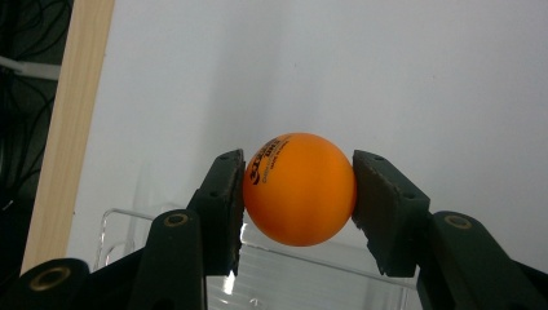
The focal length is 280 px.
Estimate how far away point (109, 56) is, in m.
0.347
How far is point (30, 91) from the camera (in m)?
1.321
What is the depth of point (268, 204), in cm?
7.7
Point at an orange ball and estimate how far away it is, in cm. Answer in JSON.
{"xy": [297, 190], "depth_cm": 7.6}
